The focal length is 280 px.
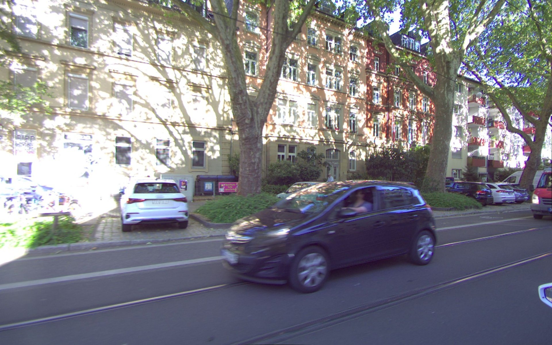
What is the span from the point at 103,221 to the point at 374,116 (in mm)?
27957

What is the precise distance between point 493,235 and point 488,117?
43180mm

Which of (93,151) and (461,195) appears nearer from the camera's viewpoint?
(461,195)

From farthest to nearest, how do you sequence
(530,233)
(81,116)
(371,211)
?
(81,116) > (530,233) > (371,211)

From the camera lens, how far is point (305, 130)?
24.6m

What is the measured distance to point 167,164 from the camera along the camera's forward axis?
64.1 ft

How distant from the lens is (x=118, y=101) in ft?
59.9

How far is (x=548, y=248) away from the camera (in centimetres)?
605

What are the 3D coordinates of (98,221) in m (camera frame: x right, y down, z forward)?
(-5.51, 1.39, 8.67)

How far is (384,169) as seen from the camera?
26.6 meters

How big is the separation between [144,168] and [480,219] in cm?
1852

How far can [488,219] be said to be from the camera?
1078 centimetres

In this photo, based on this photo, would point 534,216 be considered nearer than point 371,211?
No

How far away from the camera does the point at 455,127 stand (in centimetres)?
3769

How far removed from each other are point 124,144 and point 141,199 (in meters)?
12.8

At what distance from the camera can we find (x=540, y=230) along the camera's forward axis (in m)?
8.19

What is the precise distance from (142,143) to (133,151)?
78 centimetres

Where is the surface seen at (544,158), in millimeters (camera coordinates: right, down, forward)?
(45134, -2555, 47914)

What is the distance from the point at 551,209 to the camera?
11234 mm

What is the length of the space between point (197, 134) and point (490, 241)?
1810 cm

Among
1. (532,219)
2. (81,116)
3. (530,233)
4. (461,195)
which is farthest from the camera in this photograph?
(81,116)

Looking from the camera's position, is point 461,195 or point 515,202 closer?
point 461,195

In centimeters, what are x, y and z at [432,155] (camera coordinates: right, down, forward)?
(894, -103, 1641)
